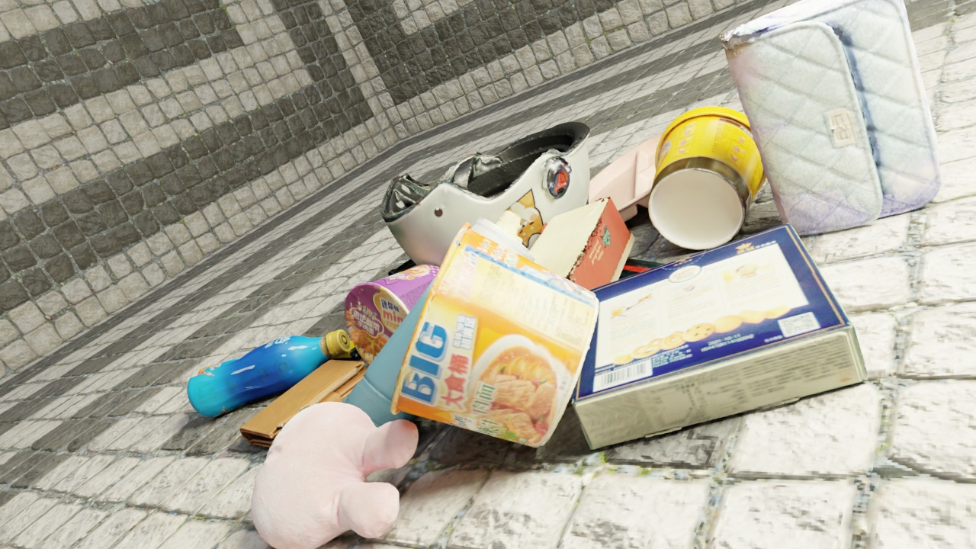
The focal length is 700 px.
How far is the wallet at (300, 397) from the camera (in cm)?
76.7
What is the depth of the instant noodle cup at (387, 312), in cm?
77.6
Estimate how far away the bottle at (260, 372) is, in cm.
87.9
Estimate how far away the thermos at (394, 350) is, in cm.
62.3
